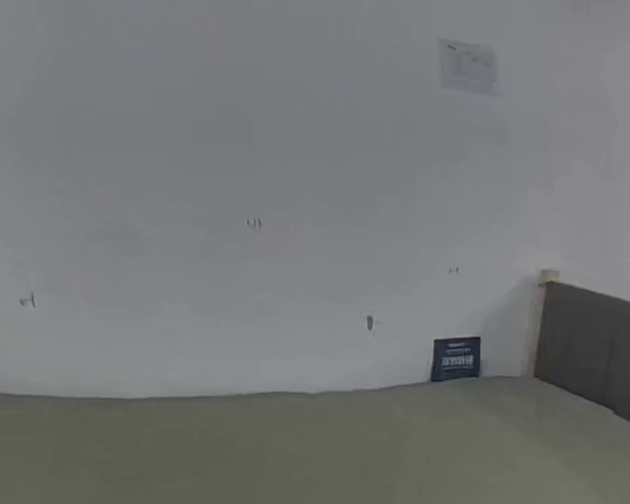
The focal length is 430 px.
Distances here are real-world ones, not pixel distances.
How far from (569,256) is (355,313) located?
0.848 m

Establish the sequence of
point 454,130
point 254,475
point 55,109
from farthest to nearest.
point 454,130 → point 55,109 → point 254,475

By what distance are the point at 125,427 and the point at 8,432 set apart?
0.924 ft

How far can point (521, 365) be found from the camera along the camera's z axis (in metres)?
1.400

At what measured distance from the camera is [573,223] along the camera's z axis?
142.3 centimetres

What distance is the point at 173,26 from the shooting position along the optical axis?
1054 millimetres

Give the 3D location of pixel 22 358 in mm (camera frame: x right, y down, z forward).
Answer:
(-827, 287, 1014)

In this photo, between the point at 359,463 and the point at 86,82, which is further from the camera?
the point at 86,82

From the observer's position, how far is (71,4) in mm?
976

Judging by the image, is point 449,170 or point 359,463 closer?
point 359,463

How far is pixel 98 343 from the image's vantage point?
106.8 centimetres

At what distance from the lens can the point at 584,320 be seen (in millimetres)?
1108

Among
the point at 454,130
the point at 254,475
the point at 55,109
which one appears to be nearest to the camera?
the point at 254,475

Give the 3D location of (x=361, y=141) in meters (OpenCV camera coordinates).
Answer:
(0.134, -0.310, 1.207)

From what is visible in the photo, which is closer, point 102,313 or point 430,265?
point 102,313

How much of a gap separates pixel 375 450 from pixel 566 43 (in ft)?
5.090

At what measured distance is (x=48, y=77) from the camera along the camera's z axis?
3.221 feet

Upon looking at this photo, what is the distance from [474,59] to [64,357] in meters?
1.537

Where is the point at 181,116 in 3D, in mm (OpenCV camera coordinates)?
(-340, -367, 1083)

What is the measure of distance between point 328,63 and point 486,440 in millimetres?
1044

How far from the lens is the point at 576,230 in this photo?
4.689ft

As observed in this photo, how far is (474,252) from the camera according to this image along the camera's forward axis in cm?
132.4

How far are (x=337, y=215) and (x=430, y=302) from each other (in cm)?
39.3
